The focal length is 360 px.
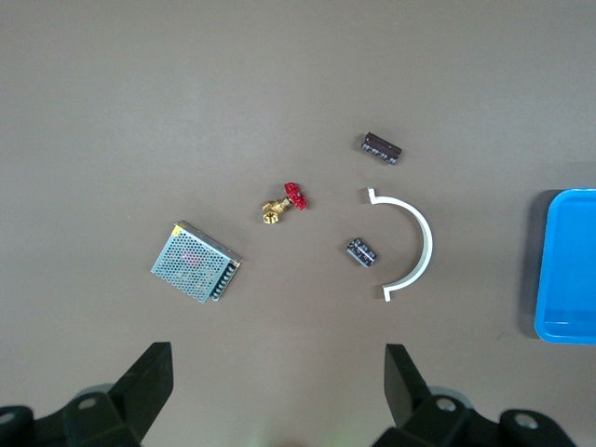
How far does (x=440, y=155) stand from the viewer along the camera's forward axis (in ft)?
1.976

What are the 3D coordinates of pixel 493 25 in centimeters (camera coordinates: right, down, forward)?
(30.2, -31.7, 56.2)

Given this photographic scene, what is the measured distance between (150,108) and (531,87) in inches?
24.81

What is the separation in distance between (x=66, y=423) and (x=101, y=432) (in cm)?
1.9

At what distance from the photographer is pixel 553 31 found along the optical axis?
1.830 feet

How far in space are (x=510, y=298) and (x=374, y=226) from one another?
0.904 ft

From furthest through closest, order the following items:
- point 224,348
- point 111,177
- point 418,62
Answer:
point 224,348
point 111,177
point 418,62

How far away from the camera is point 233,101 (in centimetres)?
60.7

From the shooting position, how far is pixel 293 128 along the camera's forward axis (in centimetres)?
60.9

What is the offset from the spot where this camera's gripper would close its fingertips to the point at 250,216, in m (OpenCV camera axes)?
(-0.080, -0.082, 0.476)

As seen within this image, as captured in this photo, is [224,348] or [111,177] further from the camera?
[224,348]

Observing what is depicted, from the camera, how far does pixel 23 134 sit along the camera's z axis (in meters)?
0.639

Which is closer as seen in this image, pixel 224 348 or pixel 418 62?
pixel 418 62

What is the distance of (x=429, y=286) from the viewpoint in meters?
0.643

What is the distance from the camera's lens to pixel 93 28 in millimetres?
600

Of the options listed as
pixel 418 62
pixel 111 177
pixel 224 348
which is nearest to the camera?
pixel 418 62

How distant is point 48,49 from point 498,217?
0.819 meters

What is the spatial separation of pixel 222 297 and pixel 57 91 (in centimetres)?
46.2

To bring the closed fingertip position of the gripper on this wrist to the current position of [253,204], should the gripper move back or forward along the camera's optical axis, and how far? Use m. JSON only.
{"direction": "forward", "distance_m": 0.472}

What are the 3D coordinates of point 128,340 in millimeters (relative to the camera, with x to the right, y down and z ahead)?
(-335, 220, 699)

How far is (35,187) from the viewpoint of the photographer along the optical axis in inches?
25.78

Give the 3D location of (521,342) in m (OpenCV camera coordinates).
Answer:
(0.401, 0.208, 0.649)

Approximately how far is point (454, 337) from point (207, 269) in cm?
46.5

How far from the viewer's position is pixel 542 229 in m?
0.612

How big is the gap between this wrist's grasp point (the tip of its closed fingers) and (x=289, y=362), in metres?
0.558

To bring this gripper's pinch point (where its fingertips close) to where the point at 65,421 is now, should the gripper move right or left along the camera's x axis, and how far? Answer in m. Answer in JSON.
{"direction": "left", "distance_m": 0.054}
